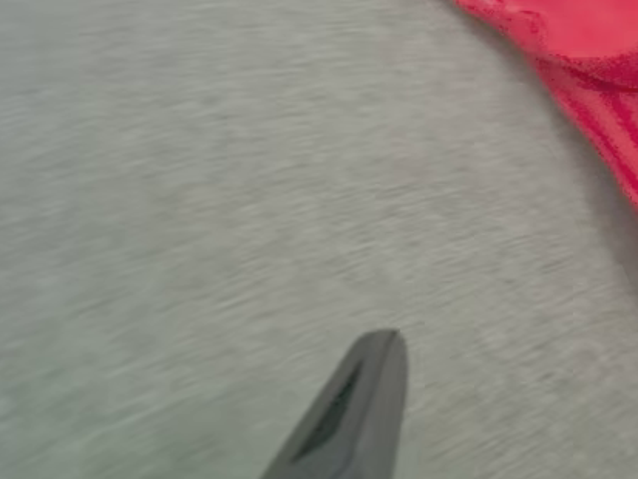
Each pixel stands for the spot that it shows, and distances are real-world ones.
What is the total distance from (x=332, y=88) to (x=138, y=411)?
0.098 meters

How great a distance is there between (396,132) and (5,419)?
10.6 cm

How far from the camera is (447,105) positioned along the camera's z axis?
21.2 centimetres

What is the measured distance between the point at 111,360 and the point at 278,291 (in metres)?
0.033

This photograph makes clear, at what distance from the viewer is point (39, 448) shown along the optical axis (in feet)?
0.492

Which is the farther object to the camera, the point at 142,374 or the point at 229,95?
the point at 229,95

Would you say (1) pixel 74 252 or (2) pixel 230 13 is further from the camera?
(2) pixel 230 13

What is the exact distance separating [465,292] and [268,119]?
2.65 inches

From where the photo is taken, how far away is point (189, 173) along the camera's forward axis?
0.620ft

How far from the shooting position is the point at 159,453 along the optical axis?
0.491ft

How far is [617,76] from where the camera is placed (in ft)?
0.659

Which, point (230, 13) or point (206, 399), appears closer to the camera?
point (206, 399)

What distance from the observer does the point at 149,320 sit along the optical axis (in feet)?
0.542

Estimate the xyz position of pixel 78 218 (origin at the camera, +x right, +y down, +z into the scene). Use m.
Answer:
(-0.047, -0.005, 0.179)

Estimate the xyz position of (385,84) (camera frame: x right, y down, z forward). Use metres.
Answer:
(0.018, -0.043, 0.214)

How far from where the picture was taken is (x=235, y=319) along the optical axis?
0.166 m

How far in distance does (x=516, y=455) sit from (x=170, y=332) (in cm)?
7.2

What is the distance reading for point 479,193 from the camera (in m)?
0.191

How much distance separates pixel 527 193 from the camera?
19.3 cm

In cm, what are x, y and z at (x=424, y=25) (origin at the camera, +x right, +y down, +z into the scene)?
(3.1, -6.6, 23.5)
